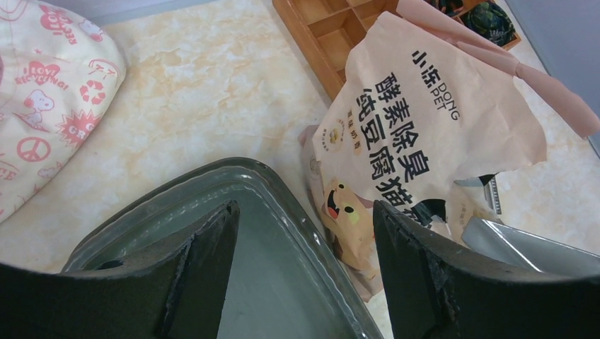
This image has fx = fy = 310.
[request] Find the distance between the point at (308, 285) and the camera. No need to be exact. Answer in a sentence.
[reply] It's 41 cm away.
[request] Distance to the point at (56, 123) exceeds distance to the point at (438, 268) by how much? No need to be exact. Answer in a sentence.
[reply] The point at (56, 123) is farther by 29 cm.
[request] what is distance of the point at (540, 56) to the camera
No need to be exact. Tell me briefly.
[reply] Looks like 59 cm.
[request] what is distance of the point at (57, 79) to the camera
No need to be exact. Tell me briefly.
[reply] Approximately 37 cm.
